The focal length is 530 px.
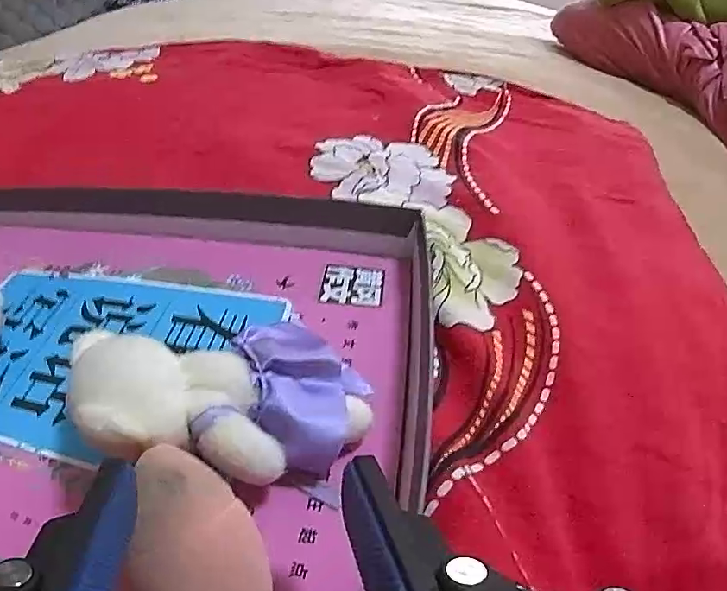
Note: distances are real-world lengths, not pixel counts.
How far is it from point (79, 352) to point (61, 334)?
73mm

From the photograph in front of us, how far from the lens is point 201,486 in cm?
12.9

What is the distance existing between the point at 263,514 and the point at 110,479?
0.263ft

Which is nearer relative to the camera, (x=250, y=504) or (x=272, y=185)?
(x=250, y=504)

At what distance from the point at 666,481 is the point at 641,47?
816mm

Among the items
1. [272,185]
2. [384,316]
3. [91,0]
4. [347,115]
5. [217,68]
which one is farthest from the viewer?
[91,0]

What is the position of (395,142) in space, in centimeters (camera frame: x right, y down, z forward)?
(2.8, -12.1, 41.2)

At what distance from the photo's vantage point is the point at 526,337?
0.828 ft

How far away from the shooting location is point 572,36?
33.45 inches

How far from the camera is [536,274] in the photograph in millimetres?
288

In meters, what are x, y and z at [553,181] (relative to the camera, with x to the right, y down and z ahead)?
(0.151, -0.089, 0.390)

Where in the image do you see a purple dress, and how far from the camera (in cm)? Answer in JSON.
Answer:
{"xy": [300, 403], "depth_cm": 17.3}

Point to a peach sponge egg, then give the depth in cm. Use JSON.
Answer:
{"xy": [193, 542], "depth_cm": 11.7}

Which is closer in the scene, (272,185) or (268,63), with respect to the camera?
(272,185)

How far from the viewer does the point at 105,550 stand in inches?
3.22

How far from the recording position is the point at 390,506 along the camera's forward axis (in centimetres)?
9.6

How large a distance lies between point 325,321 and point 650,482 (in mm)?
169

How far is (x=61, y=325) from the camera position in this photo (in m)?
0.229

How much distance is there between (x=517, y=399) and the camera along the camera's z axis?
0.223m
